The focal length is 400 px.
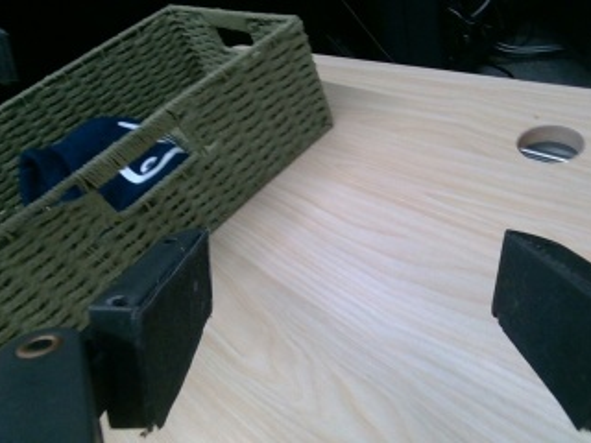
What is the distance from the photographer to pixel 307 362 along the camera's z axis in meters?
0.269

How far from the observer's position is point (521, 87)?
0.385 m

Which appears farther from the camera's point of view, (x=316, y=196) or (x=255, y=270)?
(x=316, y=196)

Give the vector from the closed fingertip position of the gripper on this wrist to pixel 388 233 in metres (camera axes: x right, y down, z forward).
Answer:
(0.061, 0.003, 0.208)

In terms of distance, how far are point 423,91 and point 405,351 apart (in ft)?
0.978

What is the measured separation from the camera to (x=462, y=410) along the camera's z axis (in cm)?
22.0

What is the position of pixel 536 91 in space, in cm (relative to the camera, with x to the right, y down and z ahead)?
(23.4, -12.6, 37.6)

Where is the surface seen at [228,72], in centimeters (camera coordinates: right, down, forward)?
(-5.6, -12.6, 34.1)

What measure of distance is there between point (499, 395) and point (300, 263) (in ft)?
0.553

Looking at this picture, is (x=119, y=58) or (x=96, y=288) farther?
(x=119, y=58)

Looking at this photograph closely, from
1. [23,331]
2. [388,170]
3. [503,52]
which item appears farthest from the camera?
[503,52]

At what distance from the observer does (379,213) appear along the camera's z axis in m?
0.337

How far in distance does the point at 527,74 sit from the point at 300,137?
147.6 cm

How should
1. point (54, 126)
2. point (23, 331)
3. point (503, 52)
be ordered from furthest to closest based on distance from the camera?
point (503, 52) → point (54, 126) → point (23, 331)

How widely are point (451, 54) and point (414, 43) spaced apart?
167 millimetres

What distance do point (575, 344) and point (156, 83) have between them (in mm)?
579

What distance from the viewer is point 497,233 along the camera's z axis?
287 mm

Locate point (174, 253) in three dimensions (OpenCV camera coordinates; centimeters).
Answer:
(-2.1, 0.6, 7.2)

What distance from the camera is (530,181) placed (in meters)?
0.308

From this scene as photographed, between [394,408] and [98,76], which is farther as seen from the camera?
[98,76]

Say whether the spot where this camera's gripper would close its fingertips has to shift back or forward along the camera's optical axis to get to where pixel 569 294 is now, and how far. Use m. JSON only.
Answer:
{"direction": "back", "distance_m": 0.040}

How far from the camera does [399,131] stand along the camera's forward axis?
15.74 inches

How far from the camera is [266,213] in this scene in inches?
15.02

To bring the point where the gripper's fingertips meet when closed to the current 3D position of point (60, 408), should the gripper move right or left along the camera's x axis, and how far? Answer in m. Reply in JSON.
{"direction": "left", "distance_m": 0.038}

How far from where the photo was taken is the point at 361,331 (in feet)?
0.891

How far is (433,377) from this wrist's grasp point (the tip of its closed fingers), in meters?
0.167

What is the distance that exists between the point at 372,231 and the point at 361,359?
0.352 ft
